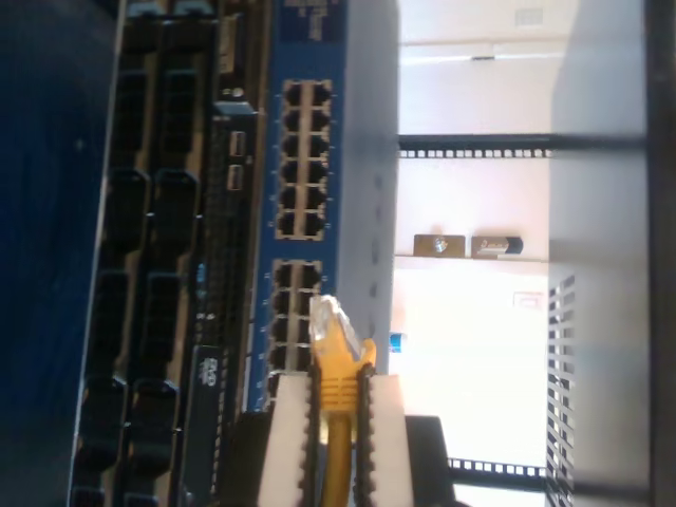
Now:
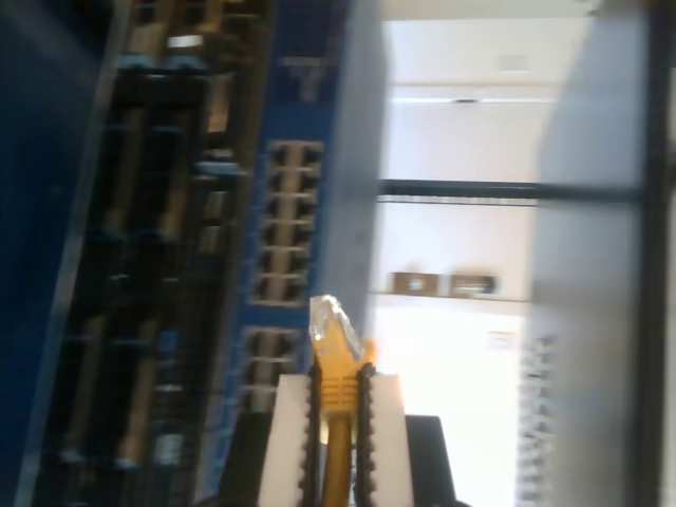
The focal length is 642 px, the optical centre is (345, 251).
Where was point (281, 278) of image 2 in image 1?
[304, 213]
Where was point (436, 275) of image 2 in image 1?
[459, 236]
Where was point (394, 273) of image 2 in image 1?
[417, 235]
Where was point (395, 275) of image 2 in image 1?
[418, 237]
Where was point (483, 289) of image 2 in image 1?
[506, 250]
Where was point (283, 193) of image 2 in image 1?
[299, 132]
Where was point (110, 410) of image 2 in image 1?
[150, 339]
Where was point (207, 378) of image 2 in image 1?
[238, 306]
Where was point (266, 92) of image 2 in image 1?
[277, 34]
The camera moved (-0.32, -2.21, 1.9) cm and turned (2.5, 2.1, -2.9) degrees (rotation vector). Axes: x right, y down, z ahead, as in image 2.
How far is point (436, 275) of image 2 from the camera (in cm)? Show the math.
In image 1: (459, 236)
Lens distortion: small
Without the rotation = (459, 236) rotated by (-2.5, -2.1, 2.9) degrees = (435, 269)
Shift in y = 269 − 275 = -6 px, too small to triangulate
Depth by eye ≈ 273.2 cm
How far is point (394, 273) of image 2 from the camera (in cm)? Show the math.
In image 1: (417, 235)
Lens distortion: small
Without the rotation = (417, 235) rotated by (-2.5, -2.1, 2.9) degrees = (393, 266)
Shift in y = 266 − 273 = -7 px, too small to triangulate
Depth by eye ≈ 276.7 cm
